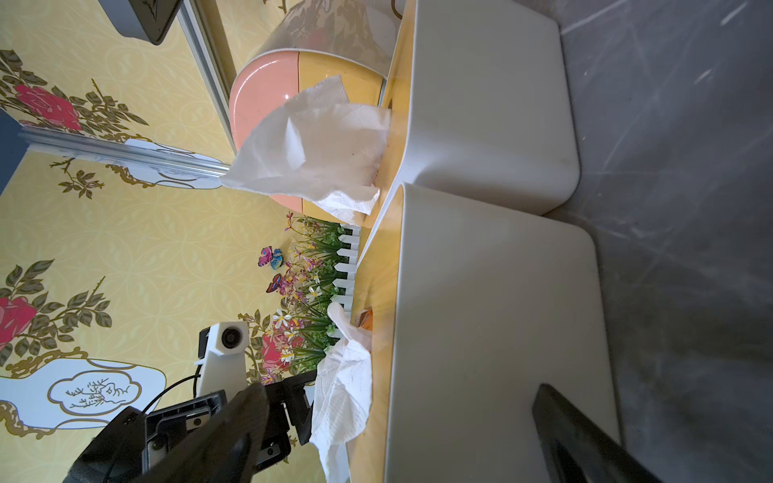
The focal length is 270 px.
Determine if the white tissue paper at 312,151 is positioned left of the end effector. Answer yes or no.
Yes
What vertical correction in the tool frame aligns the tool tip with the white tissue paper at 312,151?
In the gripper frame, the vertical correction needed to align with the white tissue paper at 312,151 is 2.4 in up.
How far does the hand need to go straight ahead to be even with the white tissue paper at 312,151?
Ignoring sideways offset, the white tissue paper at 312,151 is ahead of the fingertips along the approach axis by 4.2 in.
